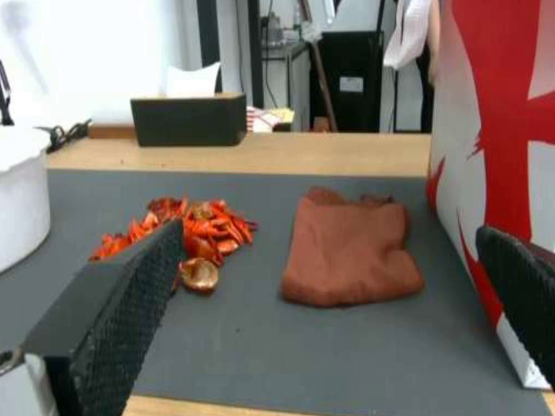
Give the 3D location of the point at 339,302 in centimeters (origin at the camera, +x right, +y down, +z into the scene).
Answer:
(5.7, 6.5, 32.7)

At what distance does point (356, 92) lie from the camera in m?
2.72

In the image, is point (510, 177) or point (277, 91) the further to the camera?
point (277, 91)

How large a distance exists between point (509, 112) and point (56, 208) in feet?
1.93

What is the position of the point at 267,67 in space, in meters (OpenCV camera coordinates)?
(-0.046, -0.531, 1.829)

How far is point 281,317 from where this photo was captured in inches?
12.70

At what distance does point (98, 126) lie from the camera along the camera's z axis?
896 millimetres

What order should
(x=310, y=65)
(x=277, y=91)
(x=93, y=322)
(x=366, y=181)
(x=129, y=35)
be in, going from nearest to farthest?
1. (x=93, y=322)
2. (x=366, y=181)
3. (x=129, y=35)
4. (x=277, y=91)
5. (x=310, y=65)

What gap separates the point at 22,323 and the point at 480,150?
0.43 meters

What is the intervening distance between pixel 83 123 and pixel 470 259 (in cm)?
88.5

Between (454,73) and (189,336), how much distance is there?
0.31 meters

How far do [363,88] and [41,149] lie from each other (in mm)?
2522

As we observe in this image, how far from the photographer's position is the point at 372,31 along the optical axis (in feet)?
8.44

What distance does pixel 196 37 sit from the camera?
41.52 inches

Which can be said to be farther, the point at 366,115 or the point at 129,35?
the point at 366,115

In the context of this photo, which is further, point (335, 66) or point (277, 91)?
point (335, 66)

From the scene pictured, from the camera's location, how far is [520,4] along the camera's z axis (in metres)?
0.24

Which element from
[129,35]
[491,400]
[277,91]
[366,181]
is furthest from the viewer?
[277,91]

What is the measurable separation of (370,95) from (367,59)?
20.4cm

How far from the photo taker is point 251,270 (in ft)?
1.28

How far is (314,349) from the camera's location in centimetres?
29.0

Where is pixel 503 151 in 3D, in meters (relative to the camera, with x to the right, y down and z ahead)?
(0.175, -0.033, 0.267)

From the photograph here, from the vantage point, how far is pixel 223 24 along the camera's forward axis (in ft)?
3.57
